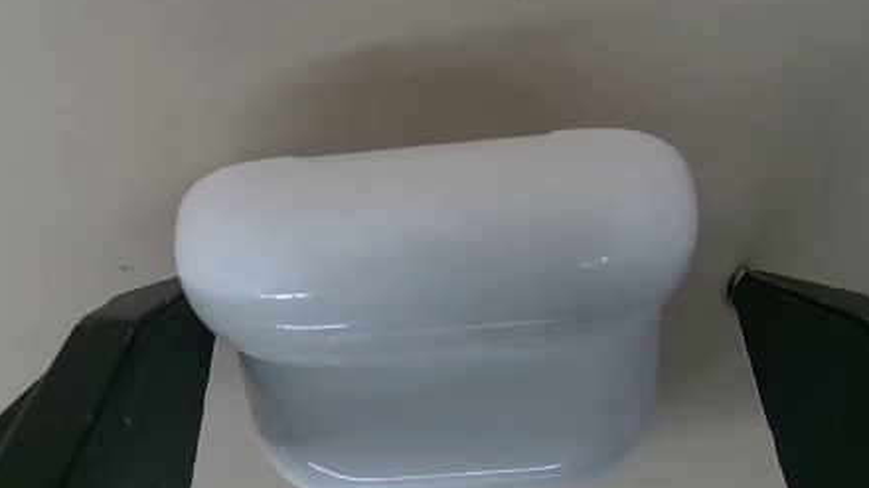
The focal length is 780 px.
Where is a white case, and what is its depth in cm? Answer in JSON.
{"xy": [441, 323], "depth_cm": 7.8}
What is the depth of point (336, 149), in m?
0.09
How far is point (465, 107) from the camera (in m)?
0.09
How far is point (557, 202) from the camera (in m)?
0.07
